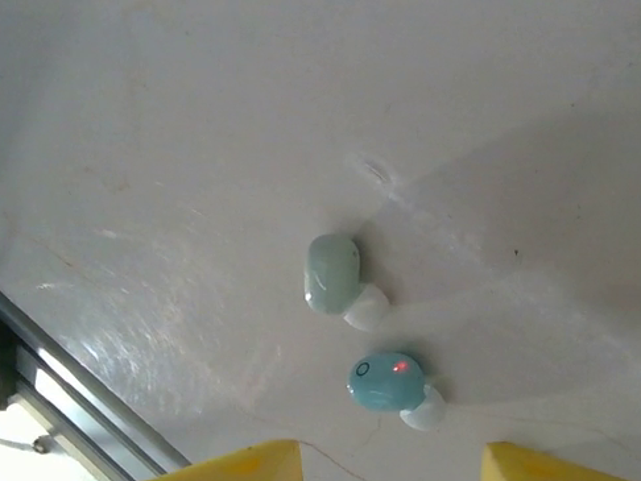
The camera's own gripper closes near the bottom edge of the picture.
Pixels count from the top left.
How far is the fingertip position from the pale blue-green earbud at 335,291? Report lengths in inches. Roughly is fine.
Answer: 2
